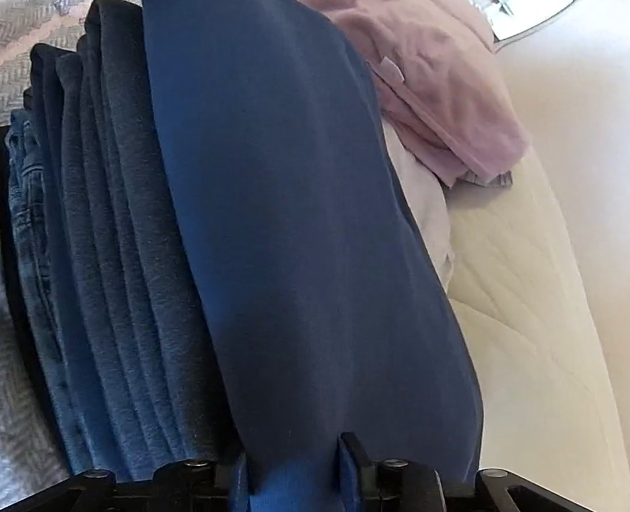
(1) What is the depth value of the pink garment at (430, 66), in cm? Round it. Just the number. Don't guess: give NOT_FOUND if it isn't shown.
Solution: 59
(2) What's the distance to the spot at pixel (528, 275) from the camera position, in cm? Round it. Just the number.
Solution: 54
